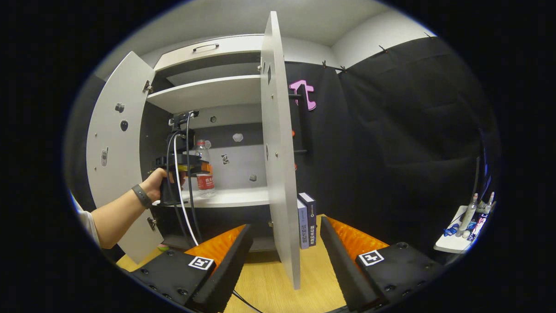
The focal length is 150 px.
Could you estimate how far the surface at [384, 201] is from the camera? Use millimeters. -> 701 millimeters or so.
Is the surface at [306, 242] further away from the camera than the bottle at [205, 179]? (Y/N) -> Y
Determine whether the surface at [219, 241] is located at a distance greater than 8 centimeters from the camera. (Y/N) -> Y
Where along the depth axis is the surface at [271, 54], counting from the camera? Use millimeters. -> Around 208 millimeters.
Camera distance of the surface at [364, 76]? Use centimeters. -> Depth: 75.8 centimeters.
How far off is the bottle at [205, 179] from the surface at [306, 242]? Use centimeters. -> About 55.6 centimeters apart.
